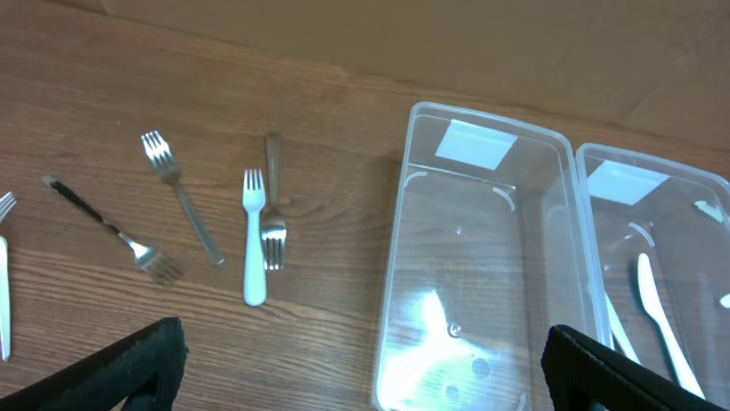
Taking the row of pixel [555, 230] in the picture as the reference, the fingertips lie below it.
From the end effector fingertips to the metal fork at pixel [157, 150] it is 427 millimeters.
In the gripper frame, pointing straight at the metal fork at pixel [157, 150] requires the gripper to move down.
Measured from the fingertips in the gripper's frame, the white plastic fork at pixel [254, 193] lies 129 millimeters to the left, 102 millimeters down and 320 millimeters forward.
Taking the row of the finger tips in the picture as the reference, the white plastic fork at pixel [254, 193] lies above it.
